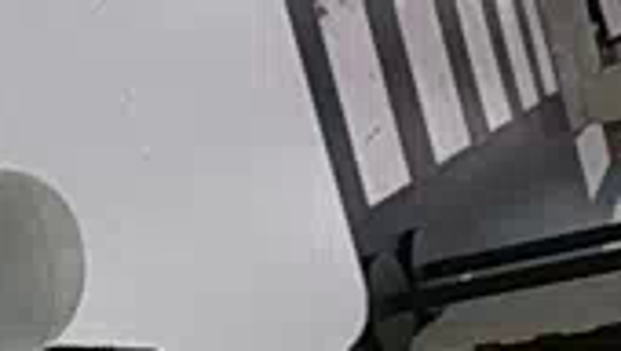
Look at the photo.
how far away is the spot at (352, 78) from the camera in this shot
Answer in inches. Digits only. 103.0
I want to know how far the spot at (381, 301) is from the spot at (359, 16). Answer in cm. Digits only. 101.4
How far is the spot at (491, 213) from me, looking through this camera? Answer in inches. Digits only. 147.2
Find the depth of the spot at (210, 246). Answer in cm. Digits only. 50.0
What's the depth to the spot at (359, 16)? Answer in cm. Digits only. 278.4
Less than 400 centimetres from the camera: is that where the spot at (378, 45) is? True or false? True
